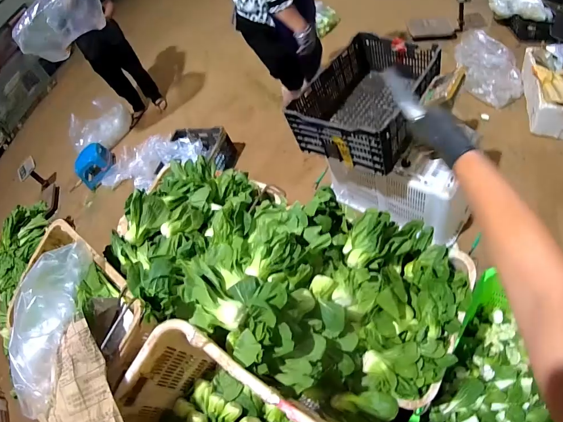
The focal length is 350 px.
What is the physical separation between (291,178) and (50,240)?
1.316 metres

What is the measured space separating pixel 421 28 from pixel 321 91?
65.52 inches

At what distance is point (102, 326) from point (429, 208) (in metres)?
1.206

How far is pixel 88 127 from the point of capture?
257.5 centimetres

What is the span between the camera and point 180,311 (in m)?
0.777

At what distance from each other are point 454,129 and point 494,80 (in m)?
1.833

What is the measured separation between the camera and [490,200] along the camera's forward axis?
11.95 inches

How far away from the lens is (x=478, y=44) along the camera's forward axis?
185.5 cm

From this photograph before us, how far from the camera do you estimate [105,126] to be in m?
2.533

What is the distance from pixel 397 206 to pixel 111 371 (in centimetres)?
124.2

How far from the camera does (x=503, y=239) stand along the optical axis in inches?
11.09

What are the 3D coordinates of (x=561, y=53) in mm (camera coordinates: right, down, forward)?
(1627, -1025, 1456)

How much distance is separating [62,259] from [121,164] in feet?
6.394

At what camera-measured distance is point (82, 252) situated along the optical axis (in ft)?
2.775

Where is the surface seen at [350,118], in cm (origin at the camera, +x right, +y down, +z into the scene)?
(28.0, -39.6, 142.4)

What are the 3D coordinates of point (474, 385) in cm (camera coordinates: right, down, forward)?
(60.7, 57.4, 90.3)

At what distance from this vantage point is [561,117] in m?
1.413

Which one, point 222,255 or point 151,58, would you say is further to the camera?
point 151,58

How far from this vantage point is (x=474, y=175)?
33.1 cm
